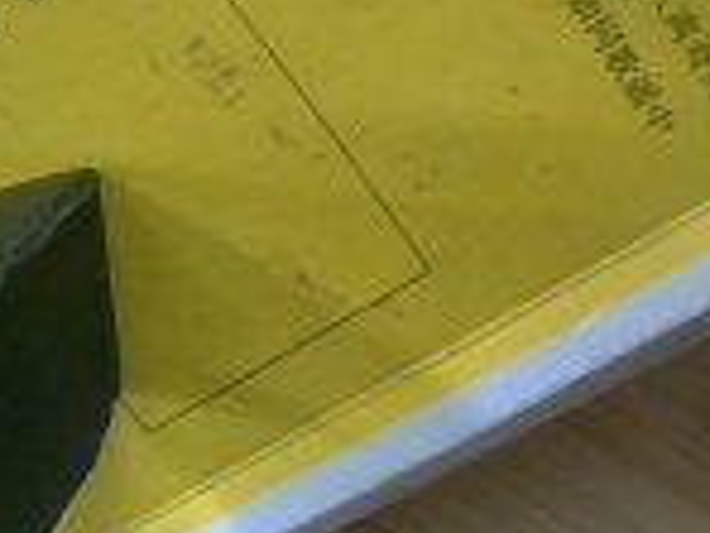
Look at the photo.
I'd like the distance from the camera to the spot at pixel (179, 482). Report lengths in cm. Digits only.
9.9

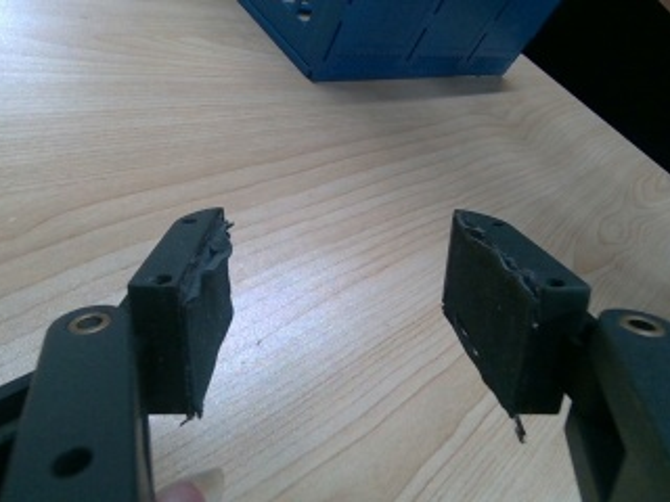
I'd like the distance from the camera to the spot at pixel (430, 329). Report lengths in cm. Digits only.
19.5

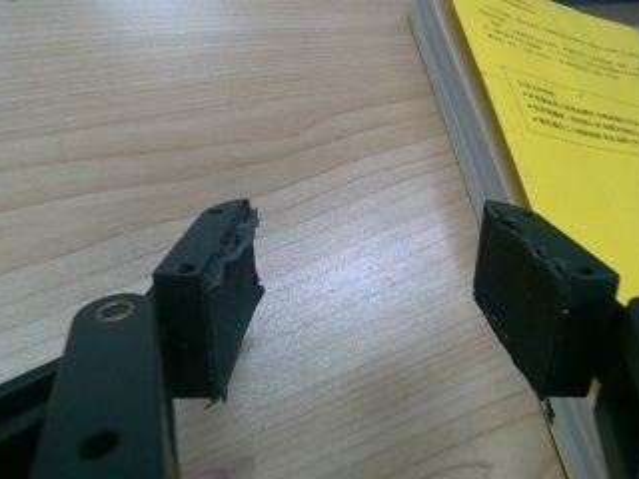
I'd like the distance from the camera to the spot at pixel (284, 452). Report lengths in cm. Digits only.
10.7

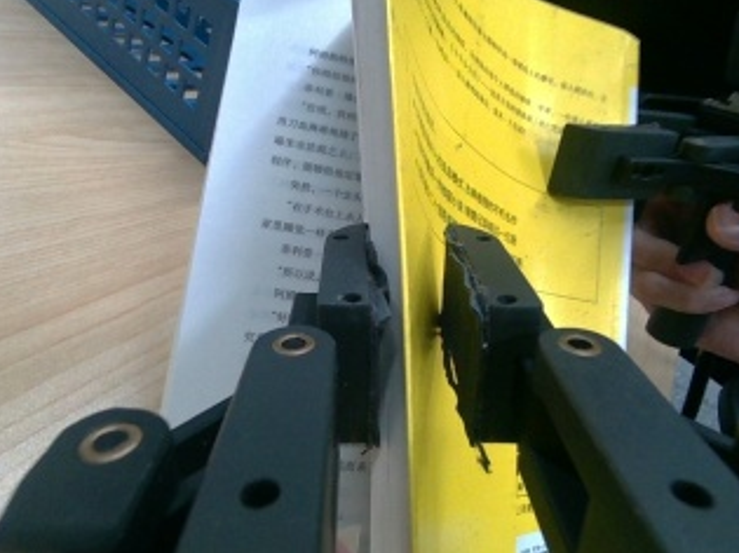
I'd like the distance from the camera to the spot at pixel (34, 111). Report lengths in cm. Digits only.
26.5

